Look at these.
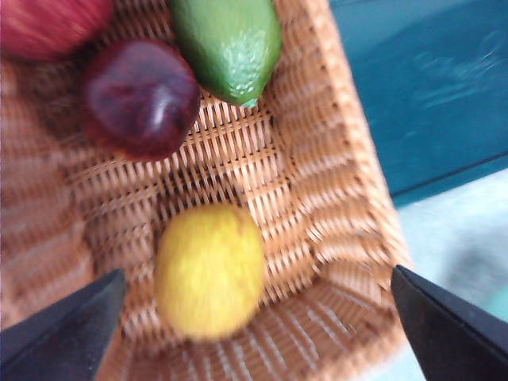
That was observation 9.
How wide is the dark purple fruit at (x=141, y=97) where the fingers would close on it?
That'd be about 6 cm.
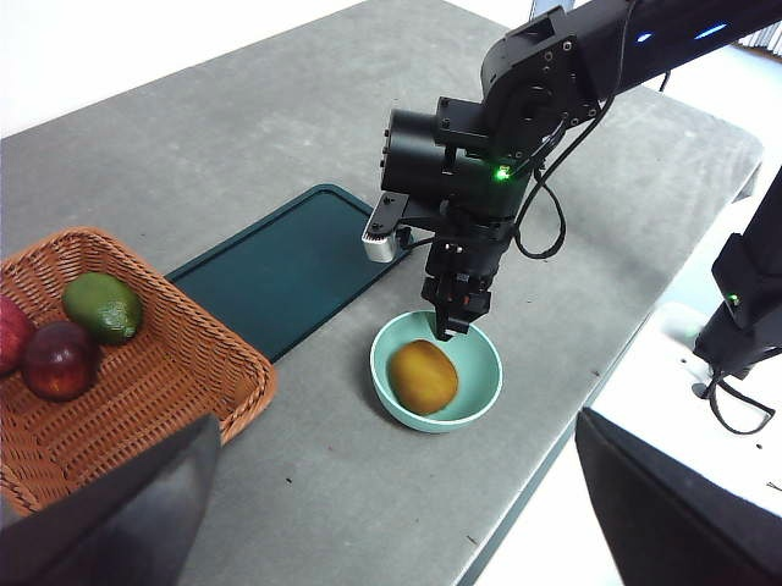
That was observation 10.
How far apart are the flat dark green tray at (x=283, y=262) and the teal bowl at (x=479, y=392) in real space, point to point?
Roughly 27 cm.
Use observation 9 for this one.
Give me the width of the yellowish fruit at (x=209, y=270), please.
The yellowish fruit at (x=209, y=270): about 6 cm.
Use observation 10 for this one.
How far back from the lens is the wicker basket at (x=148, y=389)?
Roughly 51 cm.
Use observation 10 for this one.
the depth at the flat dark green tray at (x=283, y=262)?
Roughly 63 cm from the viewpoint.
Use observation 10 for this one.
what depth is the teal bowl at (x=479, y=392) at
Around 51 cm.
